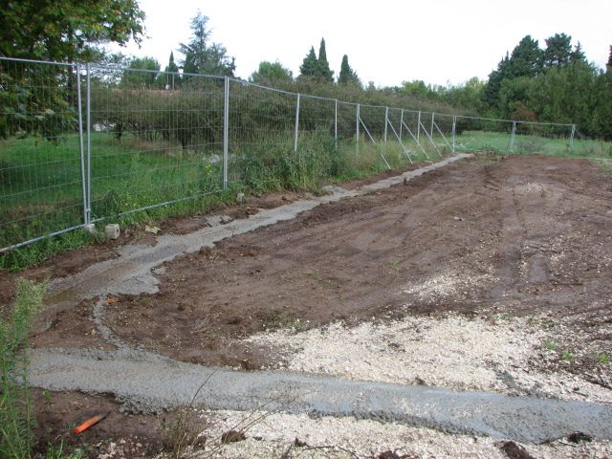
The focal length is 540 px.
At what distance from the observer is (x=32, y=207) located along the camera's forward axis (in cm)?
636

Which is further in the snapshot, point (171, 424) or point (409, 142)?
point (409, 142)

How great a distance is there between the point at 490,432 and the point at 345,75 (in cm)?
5863

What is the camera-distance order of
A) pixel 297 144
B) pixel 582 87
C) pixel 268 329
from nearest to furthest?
pixel 268 329
pixel 297 144
pixel 582 87

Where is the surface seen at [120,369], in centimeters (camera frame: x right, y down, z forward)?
(-136, 102, 390)

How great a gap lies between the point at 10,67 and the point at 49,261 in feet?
7.96

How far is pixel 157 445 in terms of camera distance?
3.01 meters

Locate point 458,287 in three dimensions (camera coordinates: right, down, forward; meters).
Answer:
(1.69, 0.64, 5.94)

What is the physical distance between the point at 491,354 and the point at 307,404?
5.65ft

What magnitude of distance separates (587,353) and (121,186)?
6188 mm

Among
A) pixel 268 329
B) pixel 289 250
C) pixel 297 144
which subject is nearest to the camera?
pixel 268 329

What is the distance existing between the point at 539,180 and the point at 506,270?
33.7ft

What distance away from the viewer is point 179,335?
4508mm

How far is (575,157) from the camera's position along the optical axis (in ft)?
82.6

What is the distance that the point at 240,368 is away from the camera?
401 centimetres

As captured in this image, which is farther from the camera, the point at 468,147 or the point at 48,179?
the point at 468,147

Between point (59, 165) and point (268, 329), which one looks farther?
point (59, 165)

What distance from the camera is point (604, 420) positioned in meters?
3.47

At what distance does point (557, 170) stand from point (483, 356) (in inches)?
643

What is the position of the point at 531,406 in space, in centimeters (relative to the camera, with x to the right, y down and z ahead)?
(151, 119, 360)

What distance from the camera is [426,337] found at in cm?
465

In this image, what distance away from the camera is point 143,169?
8070mm

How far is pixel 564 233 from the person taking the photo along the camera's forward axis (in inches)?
337
